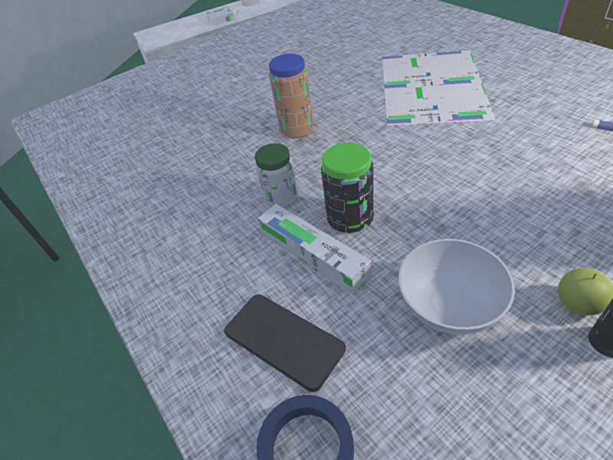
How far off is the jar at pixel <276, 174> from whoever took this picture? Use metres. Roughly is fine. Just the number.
0.70

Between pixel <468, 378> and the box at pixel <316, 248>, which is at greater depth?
box at pixel <316, 248>

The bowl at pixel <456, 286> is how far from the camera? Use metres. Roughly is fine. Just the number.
0.60

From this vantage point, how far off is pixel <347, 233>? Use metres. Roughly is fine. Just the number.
0.70

